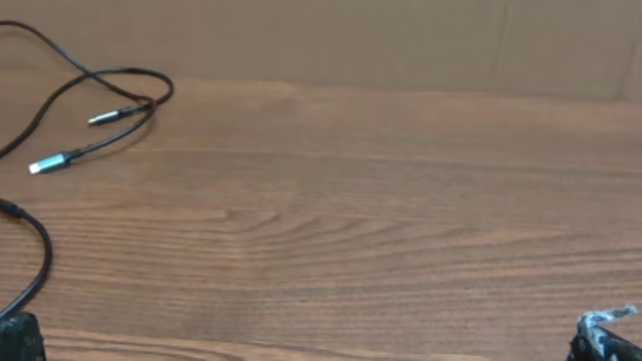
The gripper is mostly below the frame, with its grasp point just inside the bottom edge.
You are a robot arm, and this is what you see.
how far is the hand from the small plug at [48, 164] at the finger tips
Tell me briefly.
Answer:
Something like 16.3 inches.
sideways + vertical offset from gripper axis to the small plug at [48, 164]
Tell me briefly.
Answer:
Move 8.7 inches left and 5.1 inches down.
